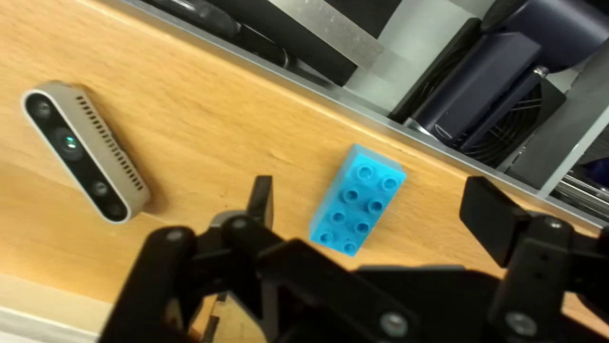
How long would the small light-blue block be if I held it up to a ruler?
It's about 0.073 m long.
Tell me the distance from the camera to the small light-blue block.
That's 0.225 m.
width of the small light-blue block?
That'd be about 0.038 m.
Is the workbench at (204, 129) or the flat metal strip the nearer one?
The workbench is closest.
